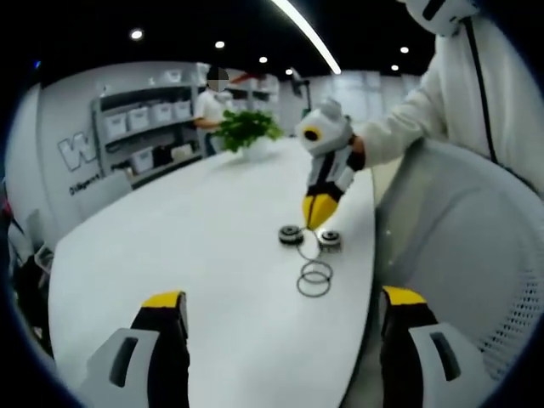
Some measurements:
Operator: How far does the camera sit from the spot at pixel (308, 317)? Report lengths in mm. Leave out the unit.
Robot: 179
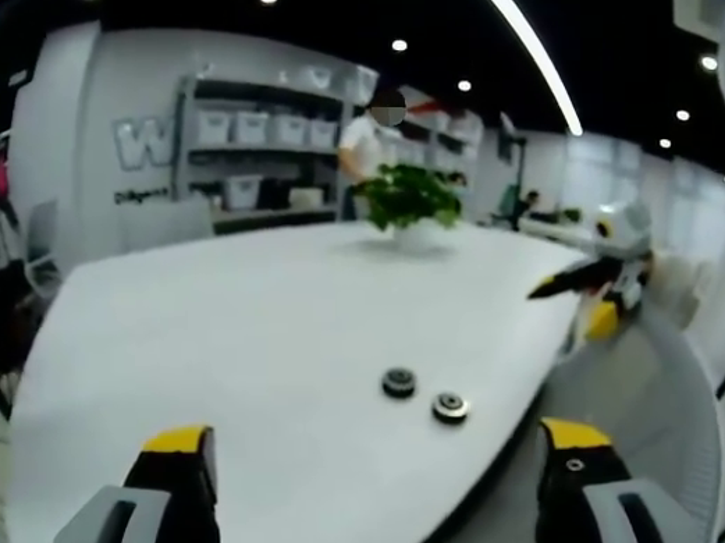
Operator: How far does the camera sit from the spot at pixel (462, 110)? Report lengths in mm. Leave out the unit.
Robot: 3968
